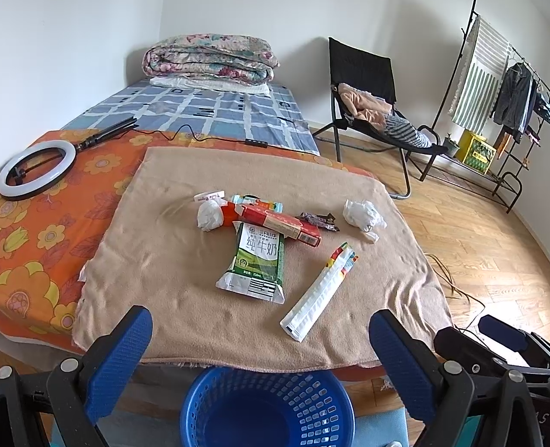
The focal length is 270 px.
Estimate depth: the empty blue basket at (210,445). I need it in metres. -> 0.397
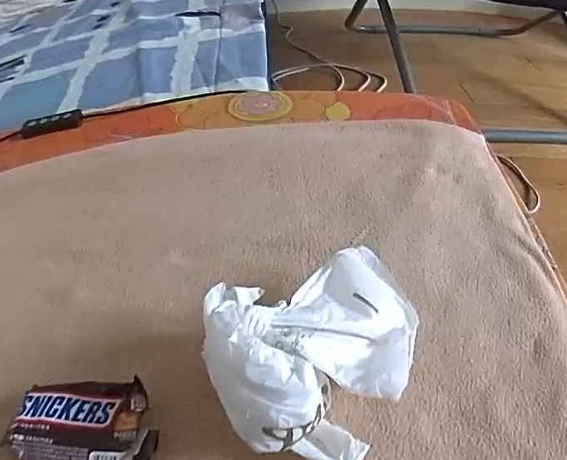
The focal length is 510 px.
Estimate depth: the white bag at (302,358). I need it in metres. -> 0.200
